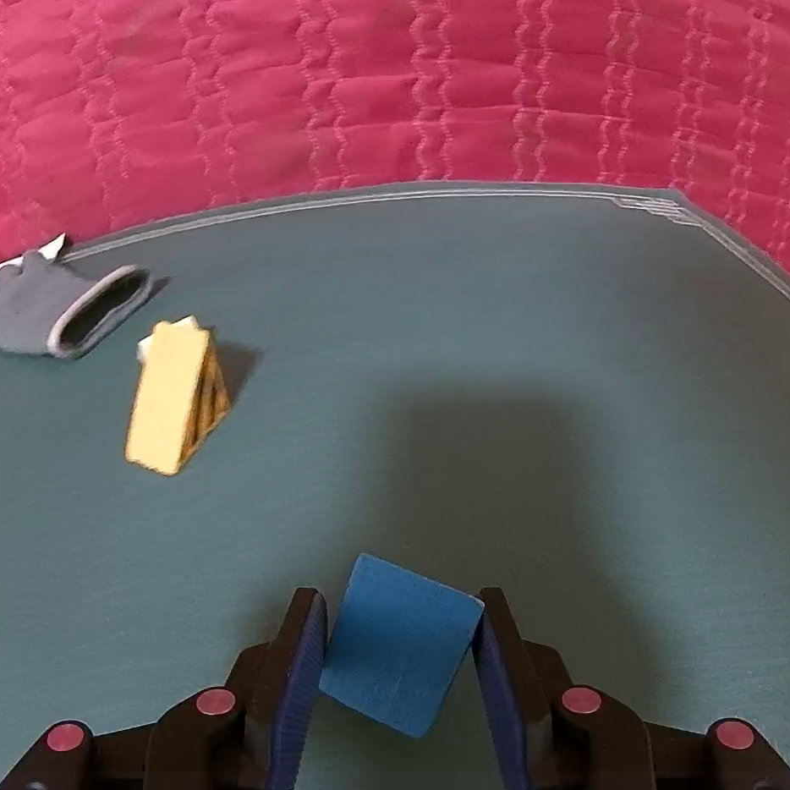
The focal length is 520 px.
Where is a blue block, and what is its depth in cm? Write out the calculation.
Location: (402, 629)
Opposite edges: (335, 623), (455, 672)
Size in the image = √((455 - 335)² + (672 - 623)²) = 130 px
Physical size ≈ 2.9 cm
Depth = focal length × physical size / size in the image = 520 × 2.9 / 130 = 11.6 cm
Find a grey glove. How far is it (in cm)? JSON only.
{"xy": [35, 308], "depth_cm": 27.5}
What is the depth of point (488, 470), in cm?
19.7
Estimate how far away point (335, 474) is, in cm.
19.7
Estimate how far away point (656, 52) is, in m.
0.364
